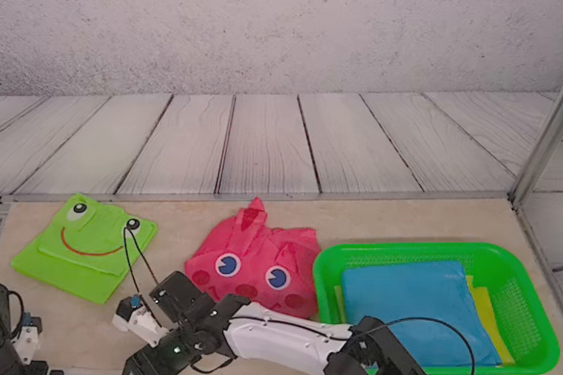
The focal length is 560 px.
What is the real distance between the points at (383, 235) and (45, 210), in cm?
72.9
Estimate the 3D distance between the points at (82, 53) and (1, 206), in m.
0.44
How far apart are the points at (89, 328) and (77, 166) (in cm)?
37.2
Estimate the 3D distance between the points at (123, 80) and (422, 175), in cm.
67.5
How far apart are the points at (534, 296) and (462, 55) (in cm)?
44.7
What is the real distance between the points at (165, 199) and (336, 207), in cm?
38.1
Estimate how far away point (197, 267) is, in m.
1.09
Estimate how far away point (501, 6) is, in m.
0.95
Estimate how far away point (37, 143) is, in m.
1.17
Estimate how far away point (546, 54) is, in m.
1.01
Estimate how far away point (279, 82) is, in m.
1.06
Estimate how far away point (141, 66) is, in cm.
103.5
